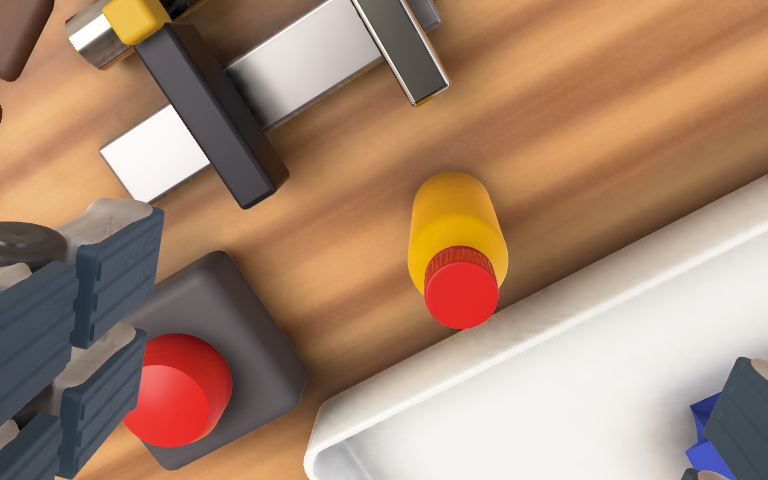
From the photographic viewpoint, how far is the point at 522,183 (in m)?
0.342

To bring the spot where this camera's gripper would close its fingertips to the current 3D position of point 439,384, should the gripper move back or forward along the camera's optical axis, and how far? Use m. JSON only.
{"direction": "forward", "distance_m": 0.178}

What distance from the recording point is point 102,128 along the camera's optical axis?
1.143ft

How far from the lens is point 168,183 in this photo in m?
0.341

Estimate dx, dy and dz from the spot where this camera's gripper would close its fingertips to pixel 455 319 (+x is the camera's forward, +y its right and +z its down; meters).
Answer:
(0.091, 0.017, -0.002)

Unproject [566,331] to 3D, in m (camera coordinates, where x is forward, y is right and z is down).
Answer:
(0.360, 0.097, 0.049)

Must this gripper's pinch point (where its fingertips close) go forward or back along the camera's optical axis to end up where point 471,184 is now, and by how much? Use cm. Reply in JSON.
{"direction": "forward", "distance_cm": 17.3}

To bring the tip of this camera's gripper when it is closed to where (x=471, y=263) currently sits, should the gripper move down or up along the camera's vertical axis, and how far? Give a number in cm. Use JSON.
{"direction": "up", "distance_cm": 2.2}

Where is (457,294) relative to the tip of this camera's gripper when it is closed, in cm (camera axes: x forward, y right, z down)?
(8.9, 1.7, -1.1)

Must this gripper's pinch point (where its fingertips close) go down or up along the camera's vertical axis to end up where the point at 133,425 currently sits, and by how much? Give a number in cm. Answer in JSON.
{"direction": "down", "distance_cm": 5.8}

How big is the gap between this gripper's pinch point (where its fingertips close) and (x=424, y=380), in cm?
19.3

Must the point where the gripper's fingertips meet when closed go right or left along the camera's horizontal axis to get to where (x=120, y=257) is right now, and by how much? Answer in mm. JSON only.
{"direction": "left", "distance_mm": 55}

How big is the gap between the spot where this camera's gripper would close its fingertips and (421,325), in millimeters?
225

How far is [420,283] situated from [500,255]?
0.108 feet

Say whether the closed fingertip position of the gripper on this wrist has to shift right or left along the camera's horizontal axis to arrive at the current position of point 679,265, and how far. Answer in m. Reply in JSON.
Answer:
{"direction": "right", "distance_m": 0.122}

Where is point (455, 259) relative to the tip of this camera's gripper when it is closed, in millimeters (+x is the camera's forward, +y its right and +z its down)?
(88, 16, -23)

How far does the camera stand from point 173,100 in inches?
11.54

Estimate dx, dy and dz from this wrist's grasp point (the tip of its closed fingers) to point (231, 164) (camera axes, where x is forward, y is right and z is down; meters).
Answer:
(0.154, -0.076, -0.064)

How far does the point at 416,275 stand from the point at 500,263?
3.3cm

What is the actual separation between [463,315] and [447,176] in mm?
109
